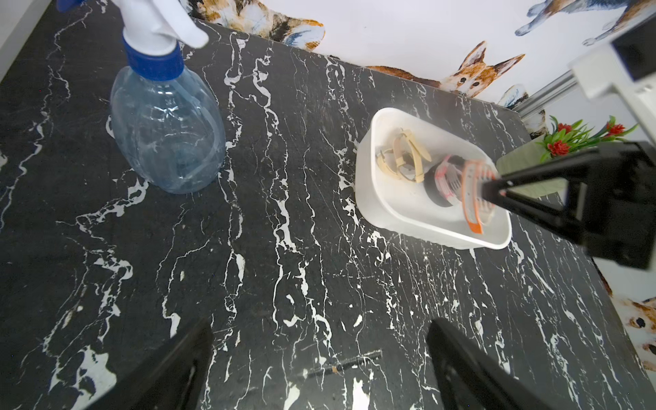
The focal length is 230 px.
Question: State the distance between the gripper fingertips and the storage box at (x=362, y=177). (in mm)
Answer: Something like 229 mm.

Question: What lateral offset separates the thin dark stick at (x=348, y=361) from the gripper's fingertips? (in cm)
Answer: My estimate is 3.0 cm right.

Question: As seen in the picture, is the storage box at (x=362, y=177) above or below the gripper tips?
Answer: In the picture, the storage box at (x=362, y=177) is above the gripper tips.

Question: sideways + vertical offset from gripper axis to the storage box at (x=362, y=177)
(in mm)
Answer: Move 55 mm right and 25 mm down.

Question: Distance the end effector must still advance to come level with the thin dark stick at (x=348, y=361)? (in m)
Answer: Around 0.086 m forward.

